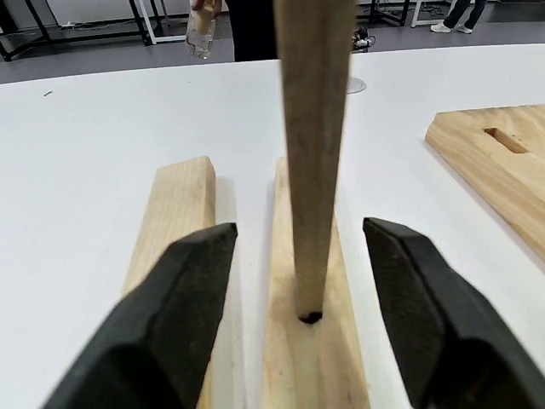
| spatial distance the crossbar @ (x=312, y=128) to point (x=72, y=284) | 0.177 meters. |
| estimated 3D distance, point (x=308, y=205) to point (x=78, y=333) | 0.145 meters. |
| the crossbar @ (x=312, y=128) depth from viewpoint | 0.053 meters. |
